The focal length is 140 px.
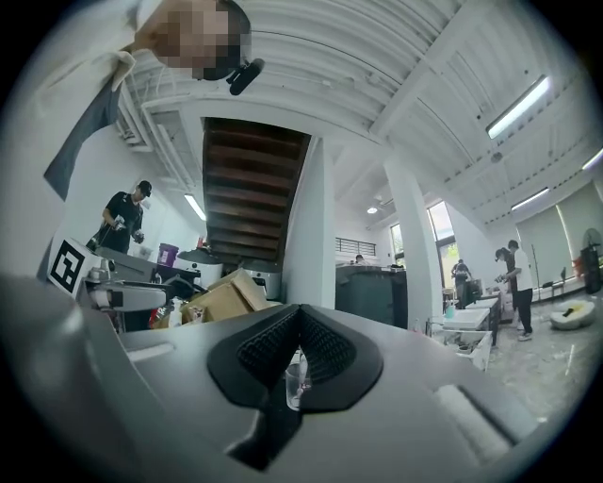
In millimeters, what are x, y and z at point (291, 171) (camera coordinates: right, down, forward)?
(-139, -882, 1751)

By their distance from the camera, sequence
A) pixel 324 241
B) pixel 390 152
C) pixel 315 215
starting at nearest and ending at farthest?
pixel 324 241 → pixel 315 215 → pixel 390 152

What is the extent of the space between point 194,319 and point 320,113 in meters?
1.776

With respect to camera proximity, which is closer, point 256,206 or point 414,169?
point 414,169

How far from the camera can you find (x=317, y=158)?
1.456 meters

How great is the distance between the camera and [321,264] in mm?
928

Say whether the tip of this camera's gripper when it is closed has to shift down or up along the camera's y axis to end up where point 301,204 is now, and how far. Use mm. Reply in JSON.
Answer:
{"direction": "up", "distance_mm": 507}

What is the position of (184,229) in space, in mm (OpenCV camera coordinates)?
(-2976, -231, 2986)

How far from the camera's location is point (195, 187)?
2.333 meters

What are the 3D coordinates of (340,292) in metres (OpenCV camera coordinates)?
(0.293, 0.414, 1.033)

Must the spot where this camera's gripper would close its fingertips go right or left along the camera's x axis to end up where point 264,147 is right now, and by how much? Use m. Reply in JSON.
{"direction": "left", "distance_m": 0.459}

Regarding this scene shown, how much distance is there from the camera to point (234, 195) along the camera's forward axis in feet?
6.012

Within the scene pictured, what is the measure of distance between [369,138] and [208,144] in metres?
1.887

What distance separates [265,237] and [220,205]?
89.3cm

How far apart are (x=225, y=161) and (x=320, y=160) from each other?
1.224m

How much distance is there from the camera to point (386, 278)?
1.097 metres

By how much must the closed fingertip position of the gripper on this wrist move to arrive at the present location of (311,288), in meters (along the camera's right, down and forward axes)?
(0.075, 0.317, 0.926)

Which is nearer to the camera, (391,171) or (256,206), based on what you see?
(391,171)

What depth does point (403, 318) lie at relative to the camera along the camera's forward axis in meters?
1.050

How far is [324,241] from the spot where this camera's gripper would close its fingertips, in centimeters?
87.1

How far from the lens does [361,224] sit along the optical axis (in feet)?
17.135

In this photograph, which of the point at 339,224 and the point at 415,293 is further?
the point at 339,224

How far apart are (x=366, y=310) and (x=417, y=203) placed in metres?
1.081

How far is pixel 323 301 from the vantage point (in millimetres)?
834

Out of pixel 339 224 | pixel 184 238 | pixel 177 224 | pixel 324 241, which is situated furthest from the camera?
pixel 339 224

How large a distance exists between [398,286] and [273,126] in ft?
7.304

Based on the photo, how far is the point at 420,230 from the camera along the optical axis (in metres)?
1.026
